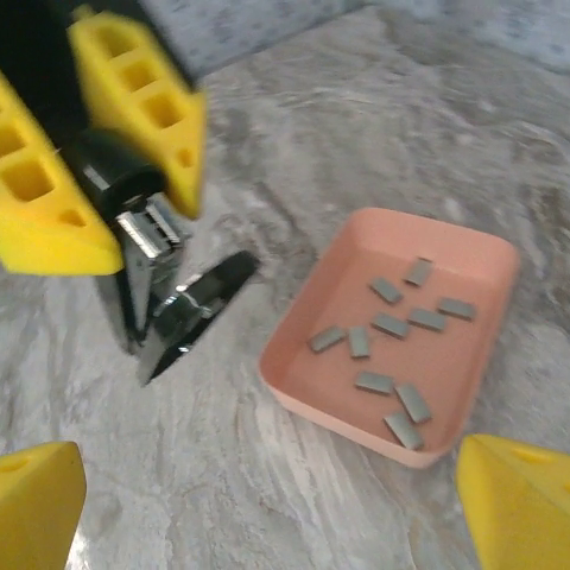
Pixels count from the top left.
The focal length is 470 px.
[request] In 3D, how far are the fingertips from the tray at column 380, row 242?
[reply] about 0.33 metres
